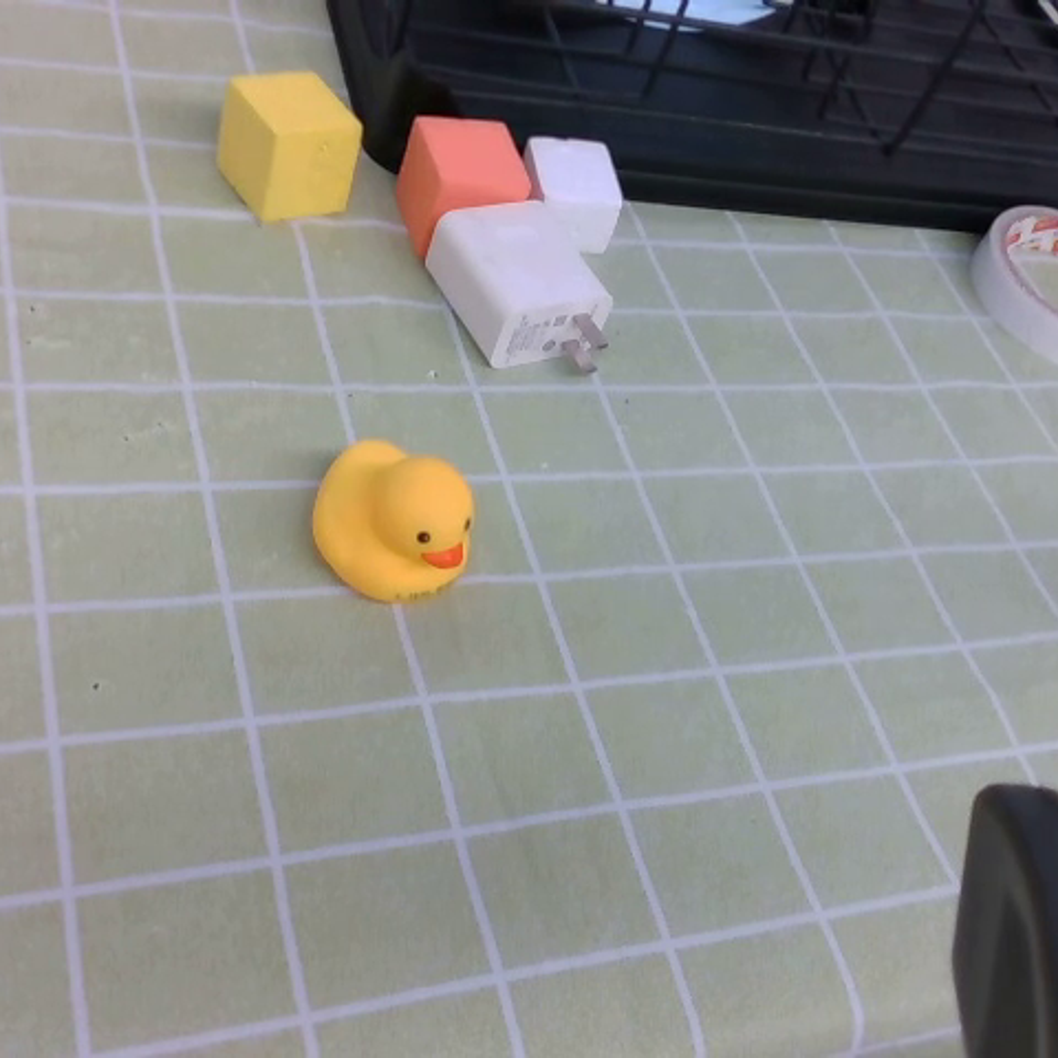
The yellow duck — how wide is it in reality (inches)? Approx. 1.9 in
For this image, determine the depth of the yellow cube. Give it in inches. Approx. 17.6 in
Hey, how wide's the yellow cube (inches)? Approx. 2.0 in
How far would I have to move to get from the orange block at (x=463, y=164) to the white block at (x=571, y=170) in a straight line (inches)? Approx. 2.0 in
